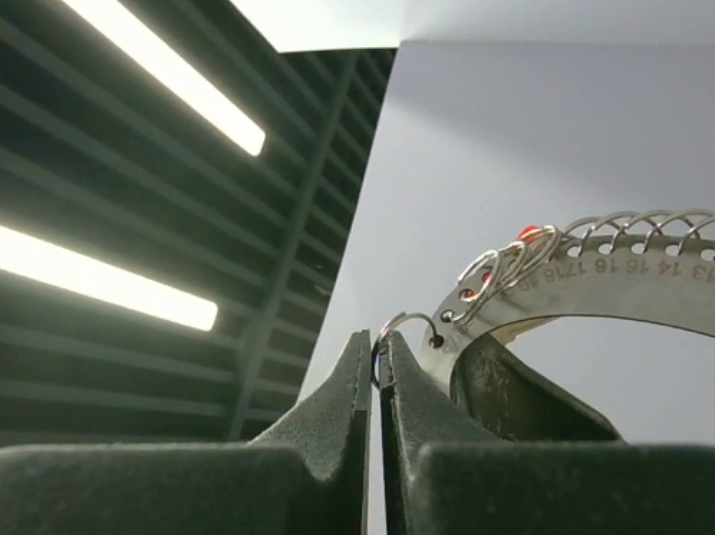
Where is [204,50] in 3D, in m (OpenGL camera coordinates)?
(-0.535, 0.759, -2.021)

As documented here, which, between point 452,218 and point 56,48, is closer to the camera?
point 452,218

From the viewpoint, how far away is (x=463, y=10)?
860 mm

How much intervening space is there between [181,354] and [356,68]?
1628 mm

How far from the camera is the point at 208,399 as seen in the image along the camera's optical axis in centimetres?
236.2

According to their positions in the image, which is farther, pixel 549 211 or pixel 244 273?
pixel 244 273

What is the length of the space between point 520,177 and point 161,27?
146.9cm

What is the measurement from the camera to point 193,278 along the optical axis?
215.9 cm

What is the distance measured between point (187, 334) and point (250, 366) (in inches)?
17.12

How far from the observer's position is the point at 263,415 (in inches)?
106.10

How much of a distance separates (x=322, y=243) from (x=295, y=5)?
1921 millimetres

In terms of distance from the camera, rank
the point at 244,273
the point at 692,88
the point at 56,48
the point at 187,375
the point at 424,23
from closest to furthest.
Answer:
the point at 692,88, the point at 424,23, the point at 56,48, the point at 187,375, the point at 244,273

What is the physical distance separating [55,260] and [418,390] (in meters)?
1.758

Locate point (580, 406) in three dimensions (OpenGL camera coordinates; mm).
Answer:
(72, -45, -178)

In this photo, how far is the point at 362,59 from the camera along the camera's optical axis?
2.881 metres

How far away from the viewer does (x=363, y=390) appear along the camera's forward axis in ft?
0.330

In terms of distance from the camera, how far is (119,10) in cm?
168.7

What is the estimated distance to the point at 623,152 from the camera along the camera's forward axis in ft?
2.620

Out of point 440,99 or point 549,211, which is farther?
point 440,99

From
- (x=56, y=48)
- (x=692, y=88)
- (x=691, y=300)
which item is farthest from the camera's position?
(x=56, y=48)

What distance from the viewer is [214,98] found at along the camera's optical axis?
2057 millimetres

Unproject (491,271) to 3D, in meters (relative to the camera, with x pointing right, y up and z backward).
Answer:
(0.039, -0.001, -0.164)

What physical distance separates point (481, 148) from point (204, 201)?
146.1 cm
